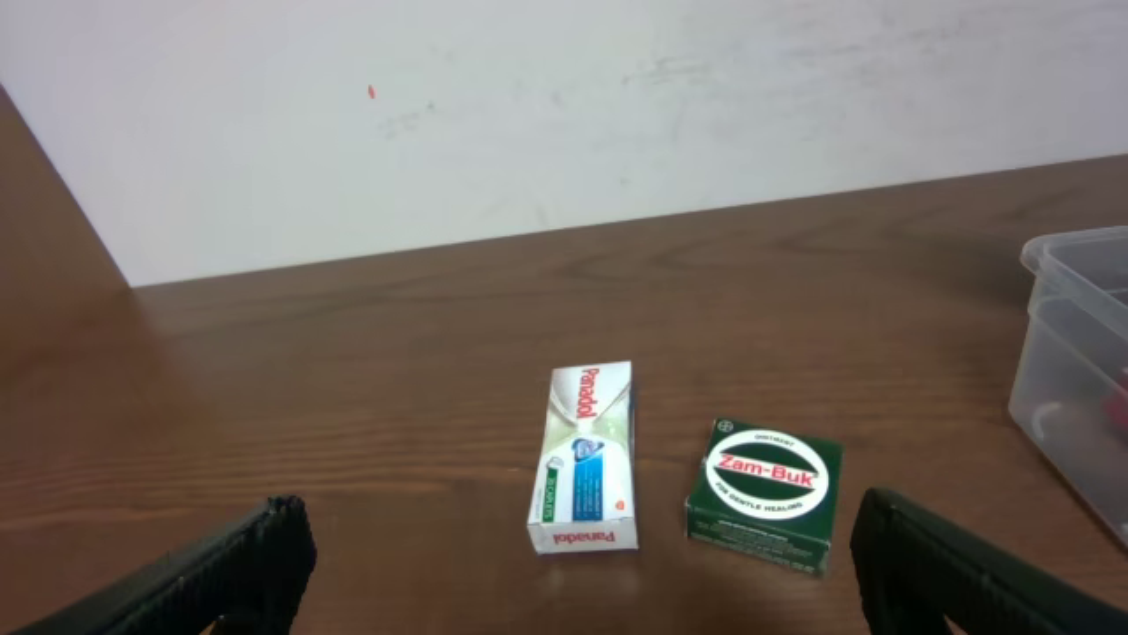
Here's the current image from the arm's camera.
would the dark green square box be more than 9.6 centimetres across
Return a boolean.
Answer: False
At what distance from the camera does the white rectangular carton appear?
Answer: 29.0 centimetres
